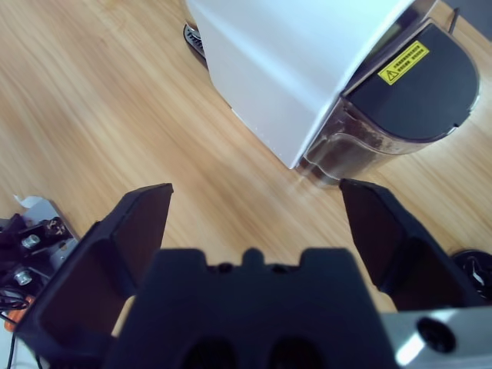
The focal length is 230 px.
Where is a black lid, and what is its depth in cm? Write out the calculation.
Pixel: (419, 105)
Edge pixels: (391, 58), (452, 127)
Span in the image = sqrt((452 - 391)^2 + (127 - 58)^2) = 92 px
Actual span ≈ 6.5 cm
Depth = focal length * actual span / span in the image = 230 * 6.5 / 92 = 16.2 cm
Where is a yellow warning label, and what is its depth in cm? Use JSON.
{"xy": [416, 51], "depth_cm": 16.4}
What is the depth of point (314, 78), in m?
0.16
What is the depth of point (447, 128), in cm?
15.3
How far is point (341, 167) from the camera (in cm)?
23.7
